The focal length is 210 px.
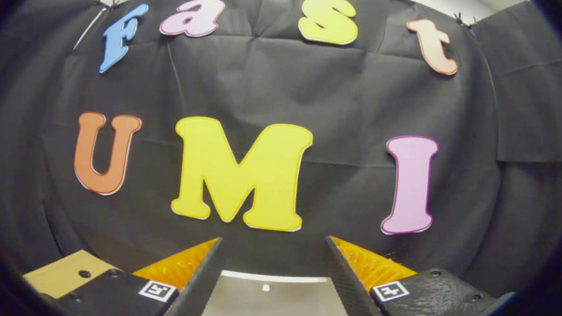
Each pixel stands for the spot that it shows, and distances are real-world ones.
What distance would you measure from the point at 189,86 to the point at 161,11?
45.7cm

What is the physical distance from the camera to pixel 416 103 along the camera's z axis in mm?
482

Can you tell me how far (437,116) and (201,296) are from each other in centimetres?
66.8

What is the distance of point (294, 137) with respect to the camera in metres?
0.491

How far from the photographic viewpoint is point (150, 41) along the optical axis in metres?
0.490

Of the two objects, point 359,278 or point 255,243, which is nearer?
point 359,278

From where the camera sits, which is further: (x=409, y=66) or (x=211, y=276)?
(x=409, y=66)

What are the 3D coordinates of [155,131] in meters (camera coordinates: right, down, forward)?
(-0.343, -0.080, 0.491)

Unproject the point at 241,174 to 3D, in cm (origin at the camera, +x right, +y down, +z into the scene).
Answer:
(-9.2, 4.4, 48.6)

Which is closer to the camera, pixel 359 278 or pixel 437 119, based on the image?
pixel 359 278

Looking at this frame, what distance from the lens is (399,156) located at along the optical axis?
0.475 meters

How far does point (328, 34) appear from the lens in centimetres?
50.4

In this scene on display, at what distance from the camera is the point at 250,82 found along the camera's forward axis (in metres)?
0.498

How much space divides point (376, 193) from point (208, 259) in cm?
46.8

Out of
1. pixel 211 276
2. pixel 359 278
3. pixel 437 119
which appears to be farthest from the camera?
pixel 437 119

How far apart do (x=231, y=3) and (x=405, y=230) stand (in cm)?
96.8

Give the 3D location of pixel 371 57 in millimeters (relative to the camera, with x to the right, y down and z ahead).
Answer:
(269, -332, 503)

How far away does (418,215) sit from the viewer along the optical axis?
455 millimetres

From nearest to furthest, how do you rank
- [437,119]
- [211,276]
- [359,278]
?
[359,278] → [211,276] → [437,119]

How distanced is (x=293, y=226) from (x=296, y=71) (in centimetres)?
44.7

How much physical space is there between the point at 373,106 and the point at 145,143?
0.631m

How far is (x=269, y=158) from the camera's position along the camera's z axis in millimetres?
488

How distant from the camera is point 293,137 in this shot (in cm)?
49.1
